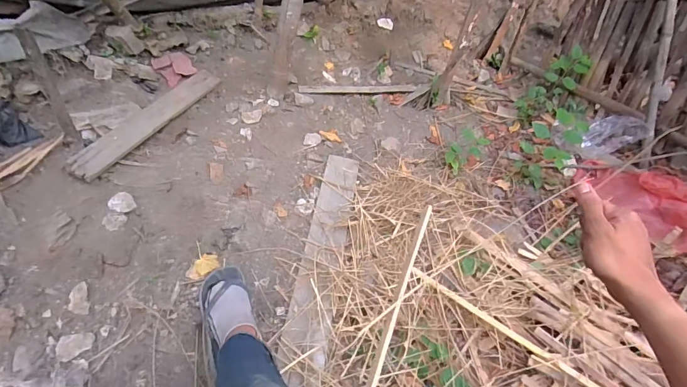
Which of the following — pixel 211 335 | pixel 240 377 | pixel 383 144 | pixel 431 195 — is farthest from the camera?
pixel 383 144

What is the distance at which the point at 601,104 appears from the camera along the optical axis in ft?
4.962

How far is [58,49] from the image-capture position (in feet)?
3.857

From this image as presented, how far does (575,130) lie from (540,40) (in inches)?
32.65

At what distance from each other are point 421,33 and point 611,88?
2.667ft

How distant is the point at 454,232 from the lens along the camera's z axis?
3.441ft

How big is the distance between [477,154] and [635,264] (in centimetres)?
98.7

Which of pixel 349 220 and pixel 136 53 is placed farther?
pixel 136 53

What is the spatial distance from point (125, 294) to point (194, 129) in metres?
0.549

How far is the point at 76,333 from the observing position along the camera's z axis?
0.831 m

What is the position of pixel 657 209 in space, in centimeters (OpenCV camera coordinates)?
(94.2, 4.8, 115.4)

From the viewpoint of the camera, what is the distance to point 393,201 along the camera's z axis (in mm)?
1145

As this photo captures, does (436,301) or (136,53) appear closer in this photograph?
(436,301)

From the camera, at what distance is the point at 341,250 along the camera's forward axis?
1029 millimetres

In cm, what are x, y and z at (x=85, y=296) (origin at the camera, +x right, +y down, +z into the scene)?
(-58.8, 23.6, 87.8)

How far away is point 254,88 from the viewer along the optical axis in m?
1.391

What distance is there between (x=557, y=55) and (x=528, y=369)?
1.310 m

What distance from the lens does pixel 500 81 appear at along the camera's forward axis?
69.94 inches

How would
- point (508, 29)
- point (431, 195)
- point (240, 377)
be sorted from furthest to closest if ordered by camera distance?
point (508, 29), point (431, 195), point (240, 377)

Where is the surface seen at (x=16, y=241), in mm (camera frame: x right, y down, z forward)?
(-772, 113, 907)

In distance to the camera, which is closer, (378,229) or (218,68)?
(378,229)

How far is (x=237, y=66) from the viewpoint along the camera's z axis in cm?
144.6

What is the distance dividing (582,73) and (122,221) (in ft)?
5.516
